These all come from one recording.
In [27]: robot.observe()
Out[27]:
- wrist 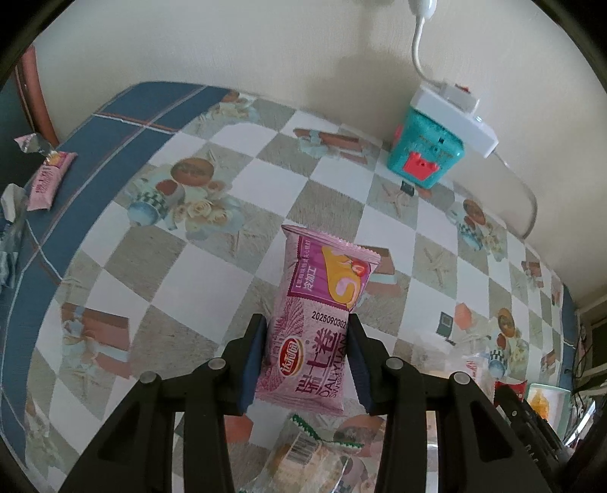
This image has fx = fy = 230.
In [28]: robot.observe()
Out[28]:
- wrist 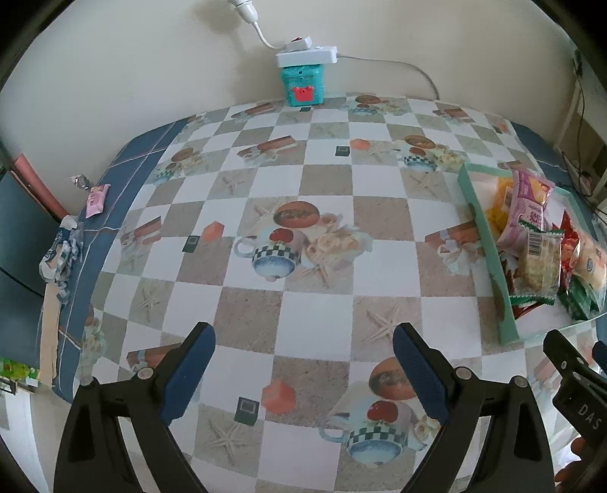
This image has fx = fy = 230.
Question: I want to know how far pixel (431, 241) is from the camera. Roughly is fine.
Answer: 9 inches.

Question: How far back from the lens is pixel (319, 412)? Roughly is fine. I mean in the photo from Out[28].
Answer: Pixel (319, 412) sits about 6 inches away.

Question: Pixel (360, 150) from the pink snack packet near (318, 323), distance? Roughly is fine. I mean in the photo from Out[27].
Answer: roughly 10 inches

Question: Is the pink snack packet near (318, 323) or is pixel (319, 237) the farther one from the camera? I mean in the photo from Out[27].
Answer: Pixel (319, 237) is further away.

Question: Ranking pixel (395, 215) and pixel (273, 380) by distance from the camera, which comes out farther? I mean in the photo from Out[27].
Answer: That would be pixel (395, 215).

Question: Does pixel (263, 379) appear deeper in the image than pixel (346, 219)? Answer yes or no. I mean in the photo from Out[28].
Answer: no

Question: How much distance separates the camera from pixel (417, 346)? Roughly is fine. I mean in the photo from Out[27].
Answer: The camera is 7 inches from pixel (417, 346).

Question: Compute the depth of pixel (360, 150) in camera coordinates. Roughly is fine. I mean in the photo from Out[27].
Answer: 11 inches from the camera.

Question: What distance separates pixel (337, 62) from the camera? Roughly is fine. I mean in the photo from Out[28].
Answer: I'd estimate 14 inches.

